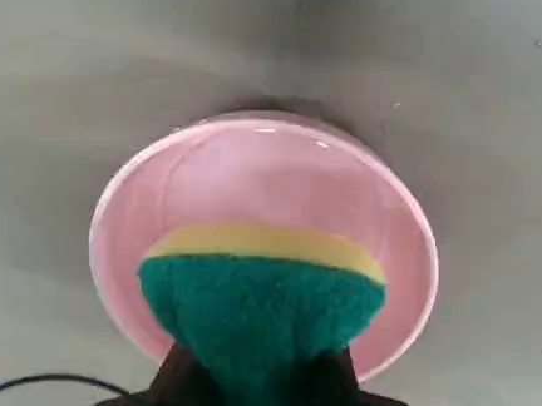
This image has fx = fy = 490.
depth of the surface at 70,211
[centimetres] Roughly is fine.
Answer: It's 25 centimetres away.
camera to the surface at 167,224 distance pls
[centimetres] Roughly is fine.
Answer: 22 centimetres or so.
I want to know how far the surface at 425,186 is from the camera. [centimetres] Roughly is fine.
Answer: It's about 22 centimetres away.
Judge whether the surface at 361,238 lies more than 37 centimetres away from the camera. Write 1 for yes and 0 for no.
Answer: 0
